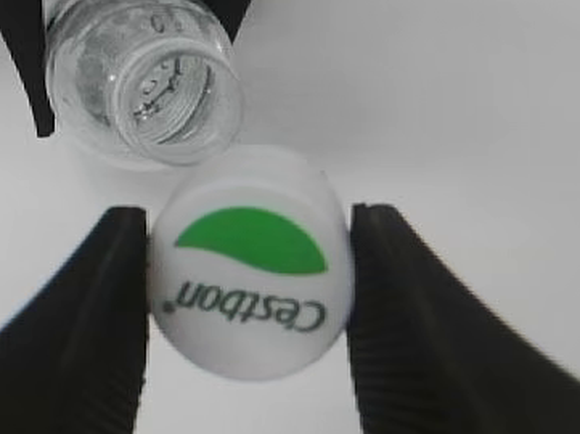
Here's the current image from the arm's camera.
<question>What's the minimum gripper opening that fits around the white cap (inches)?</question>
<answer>1.1 inches</answer>
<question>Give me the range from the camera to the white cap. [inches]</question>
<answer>4.3 inches</answer>
